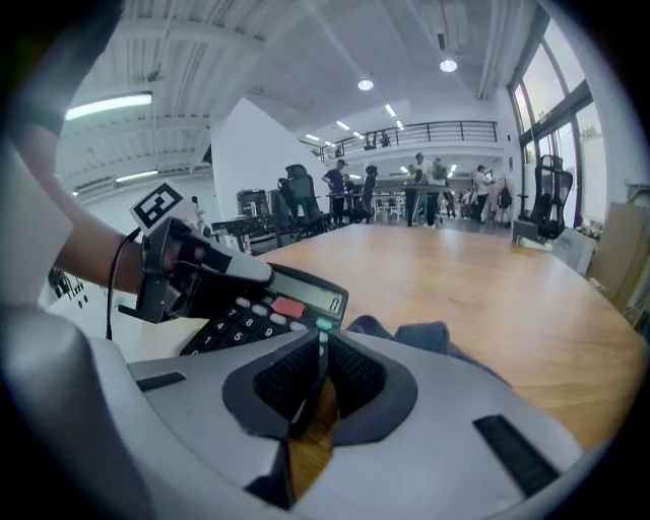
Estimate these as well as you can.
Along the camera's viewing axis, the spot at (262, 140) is 290.3 centimeters out.
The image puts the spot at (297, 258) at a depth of 44.0 centimeters.
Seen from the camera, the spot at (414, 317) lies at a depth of 17.9 centimeters.
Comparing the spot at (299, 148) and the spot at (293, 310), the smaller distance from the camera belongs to the spot at (293, 310).
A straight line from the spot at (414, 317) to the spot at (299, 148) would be 517.8 centimeters long.
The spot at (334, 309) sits 16.0 centimeters from the camera.
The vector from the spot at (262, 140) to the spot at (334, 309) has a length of 413.1 centimeters.
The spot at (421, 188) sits 118.7 centimeters from the camera.
